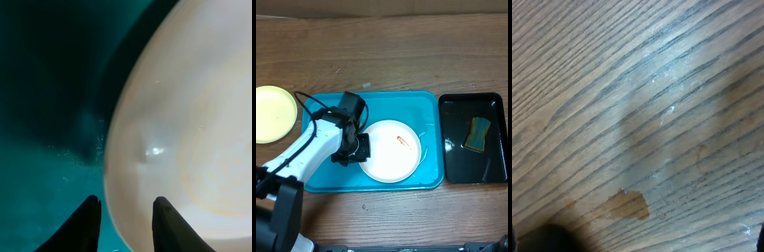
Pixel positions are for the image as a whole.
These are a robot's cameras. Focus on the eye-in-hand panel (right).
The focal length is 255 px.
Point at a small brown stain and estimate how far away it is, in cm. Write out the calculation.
Location: (627, 205)
Edge pixels: (599, 205), (646, 204)
Size in the image = sqrt((646 - 599)^2 + (205 - 204)^2) = 47 px
True size: about 3.7 cm
Distance = focal length * true size / size in the image = 255 * 3.7 / 47 = 20.1 cm
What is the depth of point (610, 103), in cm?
17.2
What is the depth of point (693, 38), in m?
0.149
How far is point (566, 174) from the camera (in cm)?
19.4
